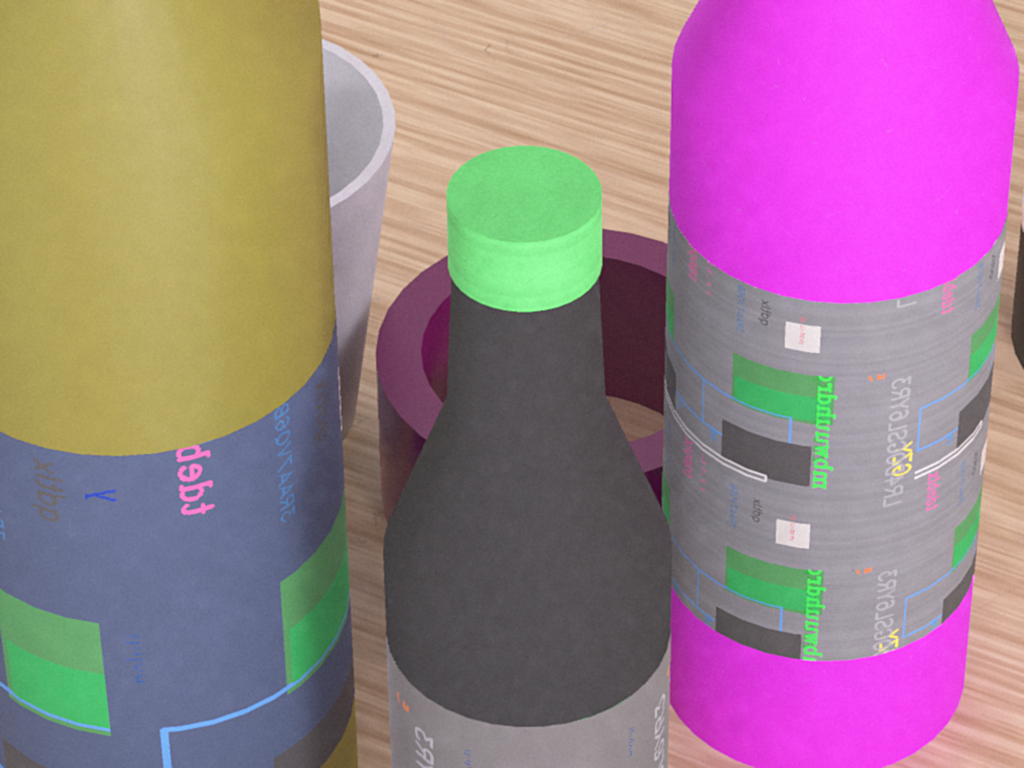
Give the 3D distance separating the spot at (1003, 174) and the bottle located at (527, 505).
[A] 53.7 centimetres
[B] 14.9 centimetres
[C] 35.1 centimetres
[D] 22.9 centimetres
[B] 14.9 centimetres
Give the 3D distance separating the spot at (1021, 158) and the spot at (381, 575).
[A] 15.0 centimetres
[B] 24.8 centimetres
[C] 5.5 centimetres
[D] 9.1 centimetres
[B] 24.8 centimetres
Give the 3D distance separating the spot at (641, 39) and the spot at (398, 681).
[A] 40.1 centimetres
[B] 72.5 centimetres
[A] 40.1 centimetres
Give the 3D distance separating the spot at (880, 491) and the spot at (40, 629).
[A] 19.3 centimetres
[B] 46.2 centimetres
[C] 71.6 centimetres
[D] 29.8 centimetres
[A] 19.3 centimetres
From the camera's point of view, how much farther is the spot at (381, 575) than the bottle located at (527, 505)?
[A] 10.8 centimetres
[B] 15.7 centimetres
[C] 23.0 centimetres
[C] 23.0 centimetres
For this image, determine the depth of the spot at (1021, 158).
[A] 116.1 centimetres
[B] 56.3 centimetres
[A] 116.1 centimetres
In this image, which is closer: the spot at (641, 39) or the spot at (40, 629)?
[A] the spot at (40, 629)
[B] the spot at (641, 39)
[A] the spot at (40, 629)
